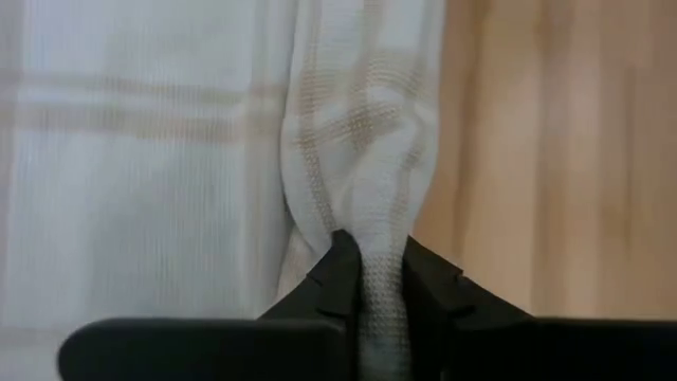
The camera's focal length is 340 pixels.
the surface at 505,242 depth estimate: 15.9 cm
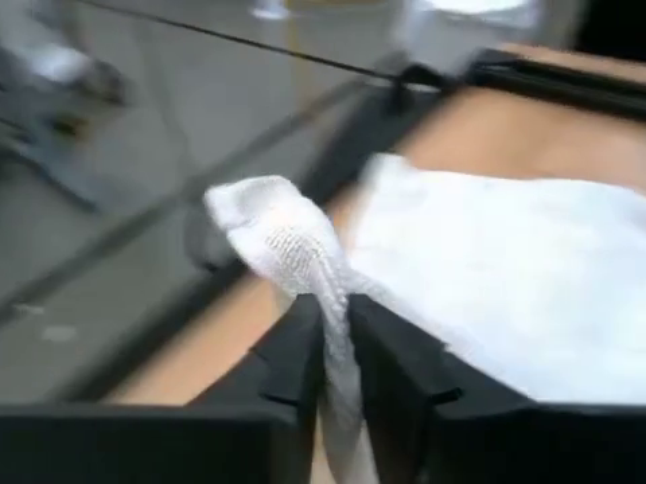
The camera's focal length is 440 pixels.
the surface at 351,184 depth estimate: 42.4 cm
